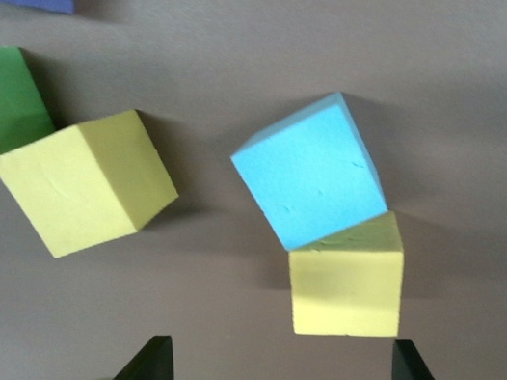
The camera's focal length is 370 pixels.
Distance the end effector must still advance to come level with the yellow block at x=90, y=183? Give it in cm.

4.1 cm

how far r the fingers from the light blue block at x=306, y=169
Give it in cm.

8.8 cm

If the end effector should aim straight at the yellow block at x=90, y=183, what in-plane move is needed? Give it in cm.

10.6 cm left; 7.7 cm up

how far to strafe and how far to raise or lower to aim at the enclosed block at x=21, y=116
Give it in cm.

16.5 cm left; 11.8 cm up

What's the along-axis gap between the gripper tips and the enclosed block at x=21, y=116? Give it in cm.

7.4 cm

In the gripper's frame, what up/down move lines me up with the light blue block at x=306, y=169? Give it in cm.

8.4 cm up

